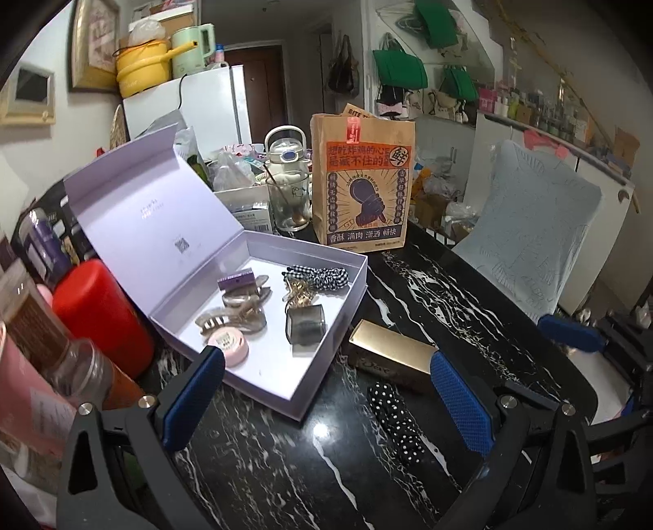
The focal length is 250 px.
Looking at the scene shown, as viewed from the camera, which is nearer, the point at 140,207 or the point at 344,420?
the point at 344,420

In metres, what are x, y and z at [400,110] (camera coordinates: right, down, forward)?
(0.594, -1.303, 1.593)

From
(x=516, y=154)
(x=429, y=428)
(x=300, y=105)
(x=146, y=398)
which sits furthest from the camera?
(x=300, y=105)

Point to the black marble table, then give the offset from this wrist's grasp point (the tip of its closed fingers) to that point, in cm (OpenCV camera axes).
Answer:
[469, 309], offset (21.8, 1.6, 20.3)

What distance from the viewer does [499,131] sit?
1.119 m

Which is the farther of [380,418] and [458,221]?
[458,221]

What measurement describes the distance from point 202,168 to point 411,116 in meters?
1.939

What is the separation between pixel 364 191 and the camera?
14.68 inches

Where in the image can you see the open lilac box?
(326, 354)

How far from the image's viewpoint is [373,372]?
264 mm

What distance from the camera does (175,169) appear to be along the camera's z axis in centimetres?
35.2

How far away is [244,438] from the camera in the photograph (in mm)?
214

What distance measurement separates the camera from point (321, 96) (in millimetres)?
2542

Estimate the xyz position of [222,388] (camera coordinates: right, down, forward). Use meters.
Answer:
(-0.123, 0.134, 0.260)

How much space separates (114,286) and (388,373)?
1.116 ft

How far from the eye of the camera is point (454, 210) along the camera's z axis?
1529 mm

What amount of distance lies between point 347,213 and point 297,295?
15.6cm

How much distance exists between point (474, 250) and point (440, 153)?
5.401ft

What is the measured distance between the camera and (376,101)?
1595mm
